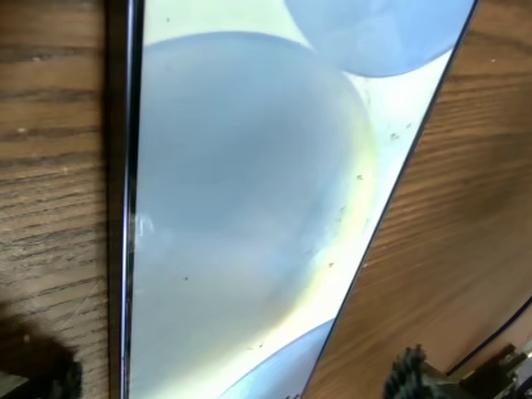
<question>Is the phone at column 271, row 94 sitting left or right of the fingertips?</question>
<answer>right</answer>
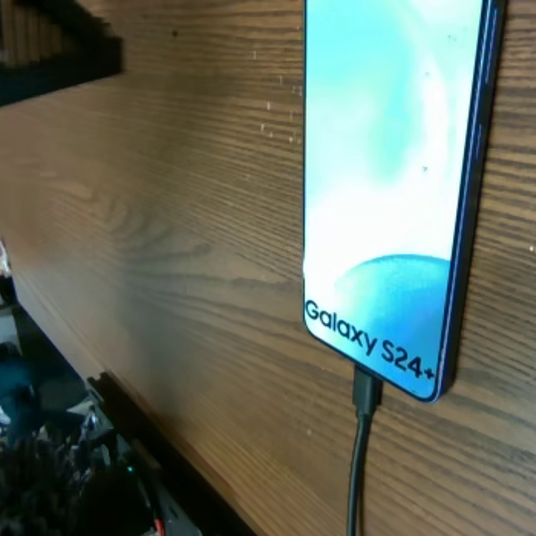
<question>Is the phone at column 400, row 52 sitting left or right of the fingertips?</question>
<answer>right</answer>
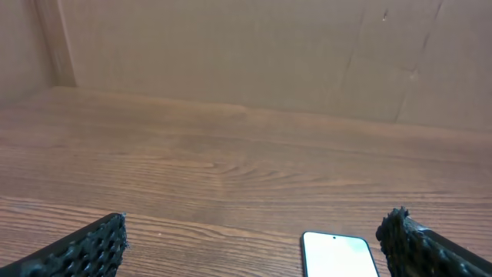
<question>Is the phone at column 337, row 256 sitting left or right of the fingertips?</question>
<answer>right</answer>
